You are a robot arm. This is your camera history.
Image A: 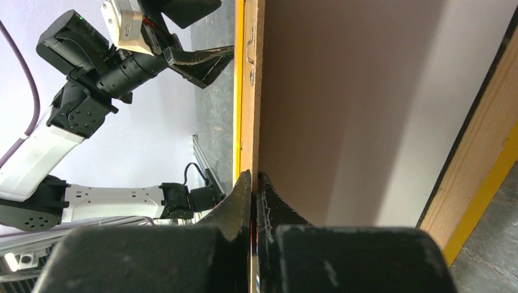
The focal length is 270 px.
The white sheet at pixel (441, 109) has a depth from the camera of 15.1 centimetres.
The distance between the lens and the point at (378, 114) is 19.2 centimetres.
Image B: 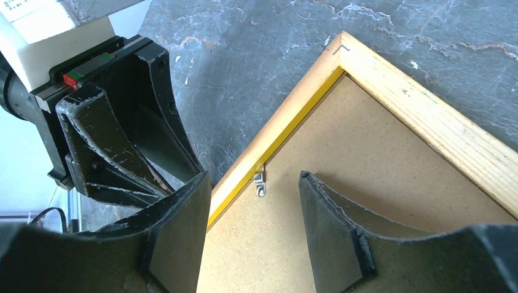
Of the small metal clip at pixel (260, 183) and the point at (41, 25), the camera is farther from the small metal clip at pixel (260, 183).
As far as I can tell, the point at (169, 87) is 18.6 centimetres from the camera.
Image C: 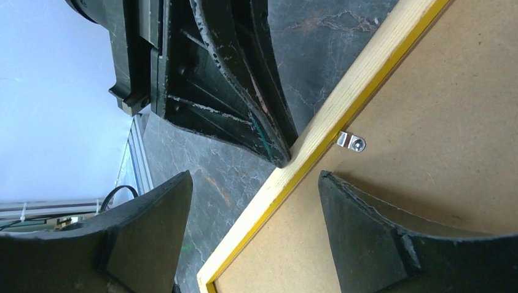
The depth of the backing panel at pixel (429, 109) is 11.5 centimetres.
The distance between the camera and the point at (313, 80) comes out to 18.0 centimetres.
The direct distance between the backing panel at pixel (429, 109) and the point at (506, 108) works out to 2.5 centimetres.
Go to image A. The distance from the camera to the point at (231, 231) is 7.1 centimetres.
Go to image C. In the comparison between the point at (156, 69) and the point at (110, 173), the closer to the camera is the point at (156, 69).
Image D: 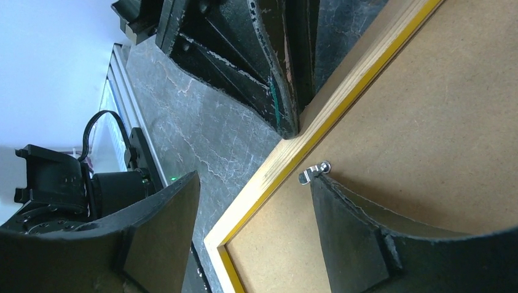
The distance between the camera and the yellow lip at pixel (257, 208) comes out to 19.0 centimetres.
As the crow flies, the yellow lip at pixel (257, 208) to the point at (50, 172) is 21.9 centimetres.
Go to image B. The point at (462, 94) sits 11.7 centimetres from the camera.
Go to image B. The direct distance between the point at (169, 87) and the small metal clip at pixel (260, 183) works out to 9.3 centimetres.
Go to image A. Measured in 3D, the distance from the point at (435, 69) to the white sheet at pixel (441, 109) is 2.3 centimetres.
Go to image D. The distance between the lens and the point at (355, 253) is 8.4 centimetres.
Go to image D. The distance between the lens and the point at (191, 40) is 12.0 centimetres.
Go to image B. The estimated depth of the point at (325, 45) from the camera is 17.4 centimetres.
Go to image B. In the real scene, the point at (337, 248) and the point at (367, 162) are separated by 6.8 centimetres, point to point.
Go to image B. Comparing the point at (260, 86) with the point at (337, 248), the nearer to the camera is the point at (337, 248).
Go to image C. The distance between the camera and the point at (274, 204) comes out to 17.9 centimetres.
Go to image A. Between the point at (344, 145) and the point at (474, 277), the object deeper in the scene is the point at (344, 145).
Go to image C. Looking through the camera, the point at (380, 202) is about 9.7 centimetres away.
